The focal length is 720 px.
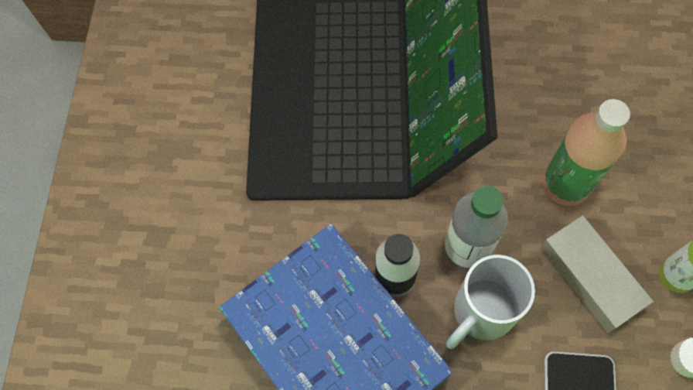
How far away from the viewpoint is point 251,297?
0.80 m

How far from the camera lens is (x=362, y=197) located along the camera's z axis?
88.8 centimetres

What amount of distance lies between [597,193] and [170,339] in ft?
1.78

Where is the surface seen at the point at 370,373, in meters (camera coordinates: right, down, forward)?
(0.025, 0.188, 0.764)

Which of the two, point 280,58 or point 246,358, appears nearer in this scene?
point 246,358

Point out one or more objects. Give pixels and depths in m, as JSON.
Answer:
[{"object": "bottle", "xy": [397, 265], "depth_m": 0.752}, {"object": "block", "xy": [595, 274], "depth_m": 0.822}]

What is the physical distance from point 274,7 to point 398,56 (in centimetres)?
18.6

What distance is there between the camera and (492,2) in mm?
992

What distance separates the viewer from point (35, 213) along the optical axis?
1.90 meters

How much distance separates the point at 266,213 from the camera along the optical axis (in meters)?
0.90

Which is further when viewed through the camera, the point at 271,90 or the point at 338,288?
the point at 271,90

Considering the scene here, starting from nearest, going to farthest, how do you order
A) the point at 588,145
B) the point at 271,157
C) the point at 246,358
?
the point at 588,145
the point at 246,358
the point at 271,157

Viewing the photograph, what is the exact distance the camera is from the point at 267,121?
3.040 feet

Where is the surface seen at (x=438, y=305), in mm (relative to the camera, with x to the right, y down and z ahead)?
(107, 129, 847)

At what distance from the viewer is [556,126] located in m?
0.92

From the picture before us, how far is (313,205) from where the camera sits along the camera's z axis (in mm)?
896

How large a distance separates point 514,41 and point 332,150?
292 millimetres

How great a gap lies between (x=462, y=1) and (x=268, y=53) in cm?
27.5
